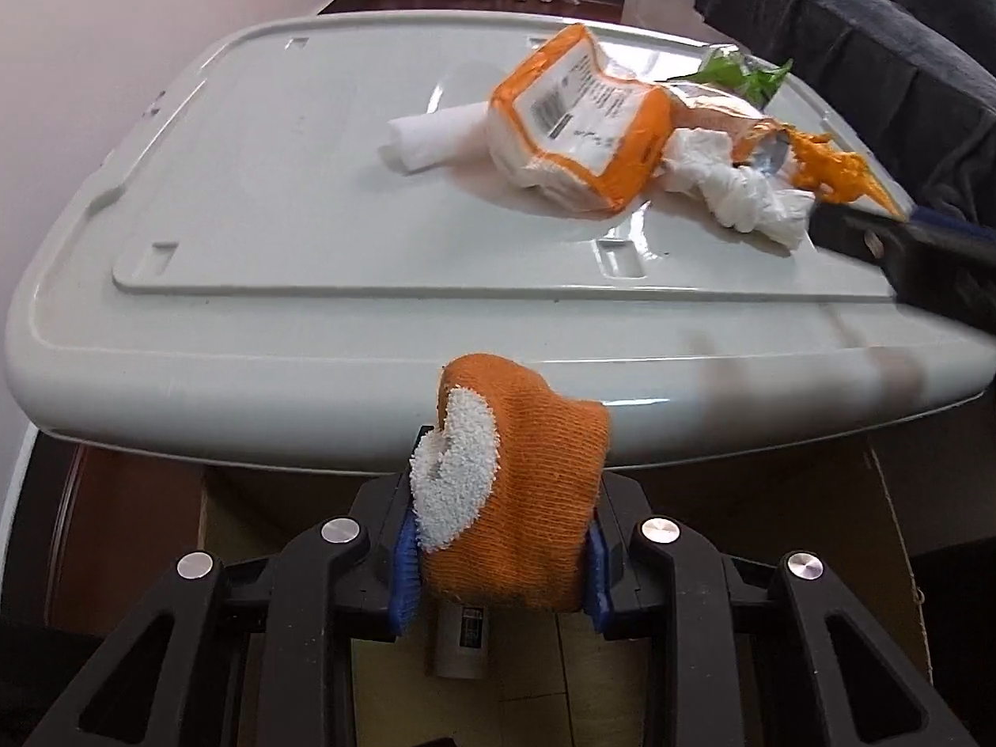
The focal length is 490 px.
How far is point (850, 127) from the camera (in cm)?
37.6
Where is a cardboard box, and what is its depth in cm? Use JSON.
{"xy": [239, 523], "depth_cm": 21.8}
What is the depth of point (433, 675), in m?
0.359
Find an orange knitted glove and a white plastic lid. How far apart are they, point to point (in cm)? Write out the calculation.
Orange knitted glove: pixel (520, 491), depth ≈ 8.3 cm
White plastic lid: pixel (310, 159), depth ≈ 25.0 cm
Gap in the image plane ≈ 16.7 cm
Depth gap = 25.0 - 8.3 = 16.7 cm
Total distance = √(gap in the image plane² + depth gap²) = √(16.7² + 16.7²) = 23.6 cm
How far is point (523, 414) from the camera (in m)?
0.090
